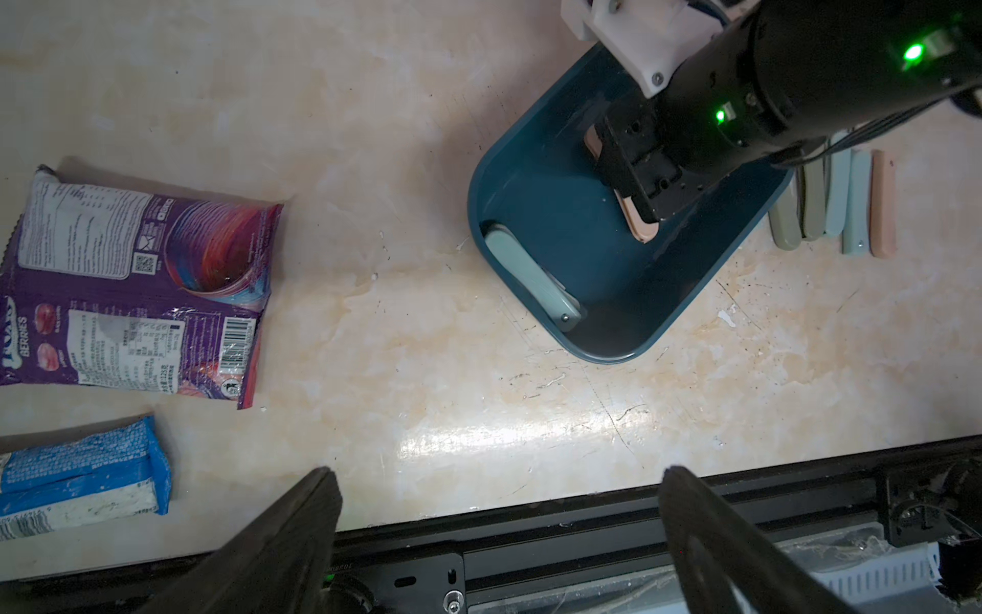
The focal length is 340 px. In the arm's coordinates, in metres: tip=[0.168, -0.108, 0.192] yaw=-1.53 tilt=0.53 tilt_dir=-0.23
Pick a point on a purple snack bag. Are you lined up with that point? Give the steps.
Purple snack bag: pixel (134, 276)
Spot straight below the gripper: (458, 375)
Gap right in the image ≈ -0.204 m
Gap up in the image ≈ 0.069 m
Image right, in the arm's axes = (cos(yaw), sin(yaw)) = (cos(-1.53), sin(-1.53)) = (0.041, -0.999)
Image up, in the arm's axes = (-sin(yaw), cos(yaw)) = (0.999, 0.041)
Move = gap right · image right + gap up · image up = -0.204 · (0.041, -0.999) + 0.069 · (0.999, 0.041) = (0.061, 0.207) m
New position = tip + move = (0.168, -0.108) + (0.061, 0.207) = (0.229, 0.099) m
Distance to move = √(0.061² + 0.207²) = 0.216 m
Lined up (within 0.02 m)? 0.216 ≥ 0.02, so no
